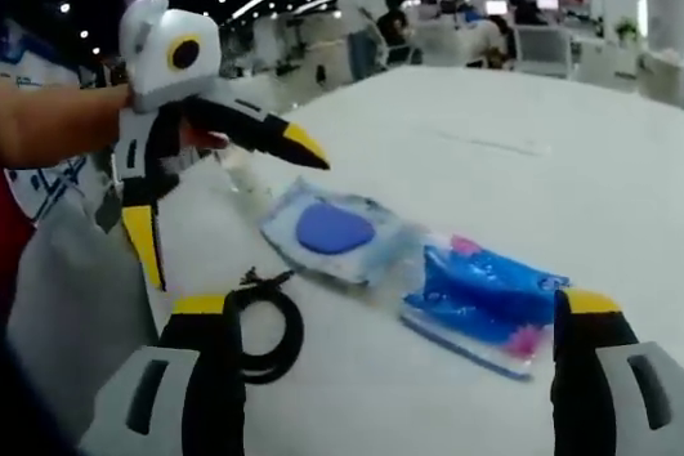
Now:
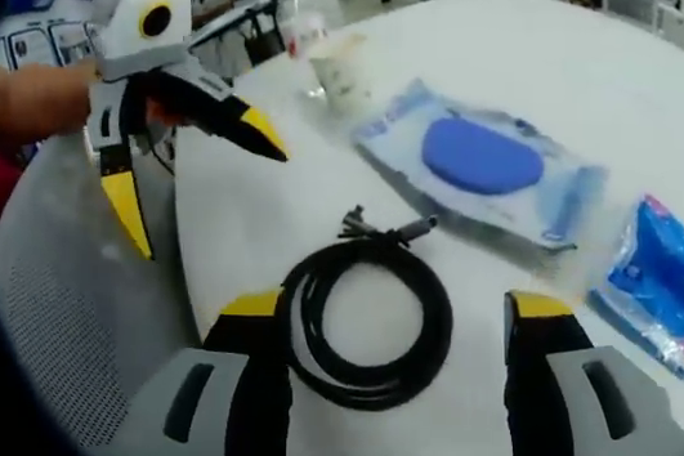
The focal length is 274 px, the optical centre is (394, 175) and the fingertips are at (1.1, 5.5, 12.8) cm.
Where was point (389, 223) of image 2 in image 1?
[269, 275]
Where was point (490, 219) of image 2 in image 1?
[326, 269]
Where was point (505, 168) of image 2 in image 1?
[345, 235]
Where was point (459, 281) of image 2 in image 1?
[309, 308]
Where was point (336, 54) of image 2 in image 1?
[239, 166]
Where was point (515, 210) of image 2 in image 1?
[344, 262]
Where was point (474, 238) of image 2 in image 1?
[320, 282]
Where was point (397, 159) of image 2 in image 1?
[279, 236]
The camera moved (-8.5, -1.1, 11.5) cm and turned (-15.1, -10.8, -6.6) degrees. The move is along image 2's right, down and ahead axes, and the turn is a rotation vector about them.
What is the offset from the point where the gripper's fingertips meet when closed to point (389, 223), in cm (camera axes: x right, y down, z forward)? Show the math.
Same point in image 1: (269, 275)
Lens distortion: too large to triangulate
Depth by eye: about 19.4 cm
Right of the camera = (x - centre x) * depth / focal length = (389 - 394) * 19.4 / 274 = -0.4 cm
Down from the camera = (y - centre y) * depth / focal length = (223 - 175) * 19.4 / 274 = 3.4 cm
Offset = (right, down, depth) - fingertips = (-0.4, 3.4, 19.4) - (1.1, 5.5, 12.8) = (-1.5, -2.1, 6.6) cm
Between the fingers? no
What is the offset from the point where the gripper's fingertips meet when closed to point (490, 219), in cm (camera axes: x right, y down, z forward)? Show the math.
Same point in image 1: (326, 269)
Lens distortion: too large to triangulate
Depth by eye: about 16.4 cm
Right of the camera: about 6.0 cm
Down from the camera: about 2.8 cm
Offset = (right, down, depth) - fingertips = (6.0, 2.8, 16.4) - (1.1, 5.5, 12.8) = (4.9, -2.7, 3.6) cm
Between the fingers? no
